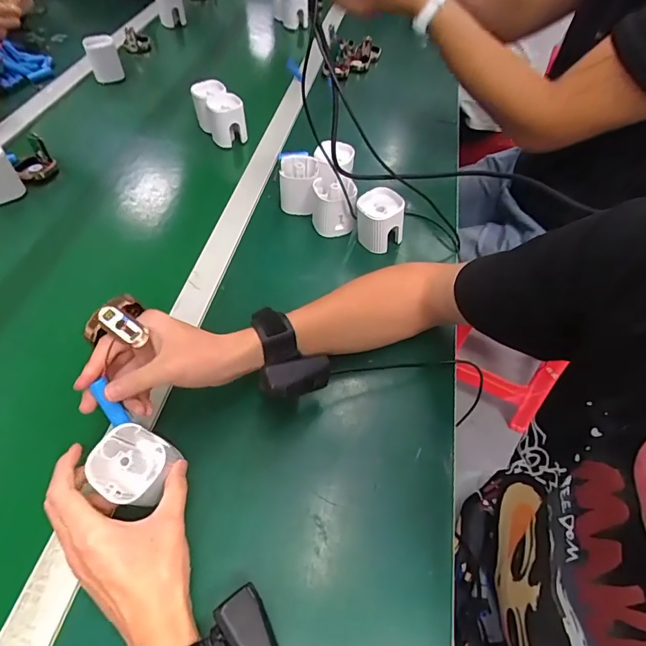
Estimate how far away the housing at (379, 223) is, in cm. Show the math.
Edge pixels: (380, 187), (380, 254)
Actual span ~ 8.9 cm
Apparent span = 254 - 187 = 67 px
Focal length ~ 430 px
Depth = focal length * actual span / apparent span = 430 * 8.9 / 67 = 57.1 cm
